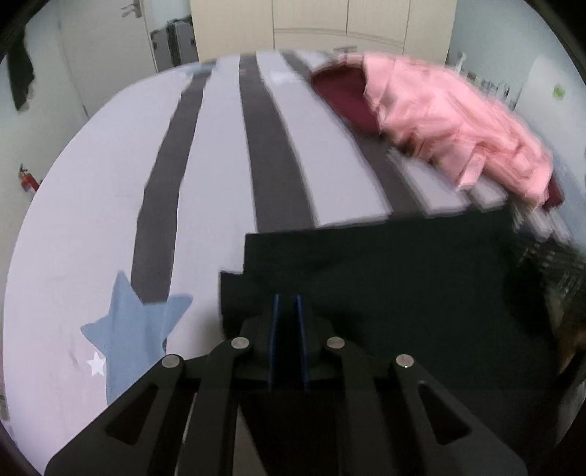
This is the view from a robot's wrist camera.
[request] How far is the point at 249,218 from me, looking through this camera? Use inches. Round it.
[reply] The camera is 6 in from the point at 249,218.
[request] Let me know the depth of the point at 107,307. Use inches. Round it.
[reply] Depth: 4 in.
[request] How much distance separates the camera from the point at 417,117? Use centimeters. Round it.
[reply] Roughly 17 cm.
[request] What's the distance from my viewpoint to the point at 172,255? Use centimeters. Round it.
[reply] Estimated at 13 cm.
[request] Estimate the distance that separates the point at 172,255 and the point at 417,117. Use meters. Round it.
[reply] Around 0.24 m, point to point.
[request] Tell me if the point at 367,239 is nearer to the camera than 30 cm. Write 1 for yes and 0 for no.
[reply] 1
